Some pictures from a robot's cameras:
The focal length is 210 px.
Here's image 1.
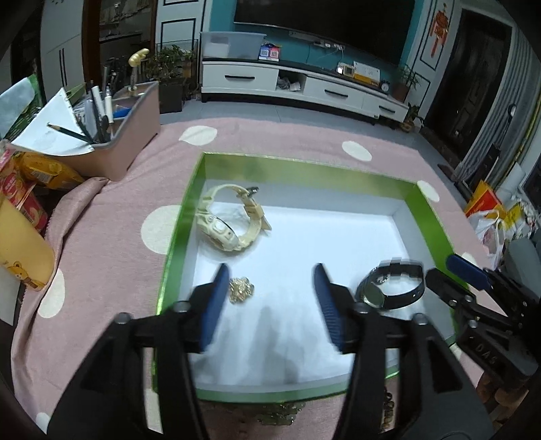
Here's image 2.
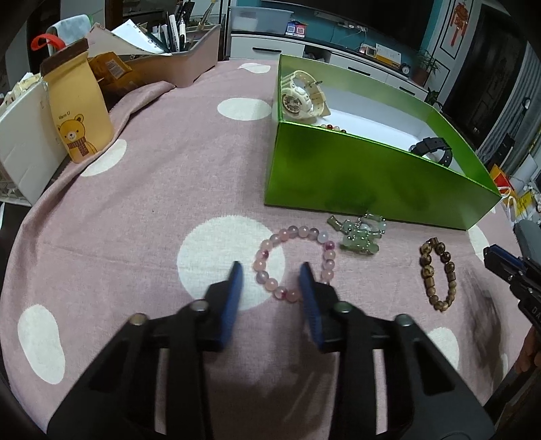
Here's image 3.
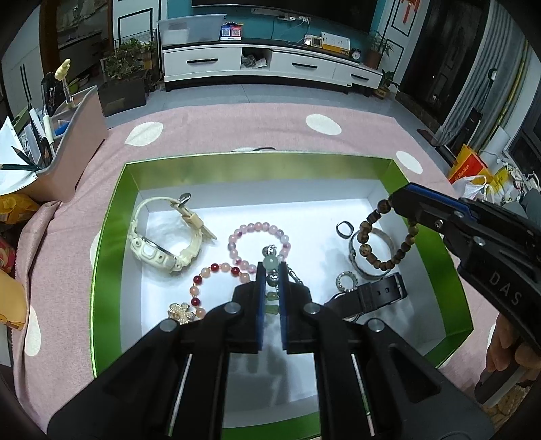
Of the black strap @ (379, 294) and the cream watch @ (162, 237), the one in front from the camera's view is the black strap.
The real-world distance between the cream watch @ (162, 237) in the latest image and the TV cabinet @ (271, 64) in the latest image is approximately 1.676 metres.
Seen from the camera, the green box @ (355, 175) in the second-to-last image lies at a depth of 0.129 metres.
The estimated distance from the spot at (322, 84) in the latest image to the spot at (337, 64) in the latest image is 0.254 metres.
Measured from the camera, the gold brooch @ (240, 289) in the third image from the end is 0.174 metres away.
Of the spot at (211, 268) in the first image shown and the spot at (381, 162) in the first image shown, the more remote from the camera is the spot at (381, 162) in the first image shown.
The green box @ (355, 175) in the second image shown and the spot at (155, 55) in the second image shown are 0.320 metres apart.
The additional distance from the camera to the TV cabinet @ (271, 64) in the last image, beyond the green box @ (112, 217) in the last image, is 1.221 metres.
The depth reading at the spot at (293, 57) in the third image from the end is 1.504 metres.
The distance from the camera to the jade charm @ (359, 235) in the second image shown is 0.146 metres.
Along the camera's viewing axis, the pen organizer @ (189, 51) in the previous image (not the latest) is 0.233 metres out.
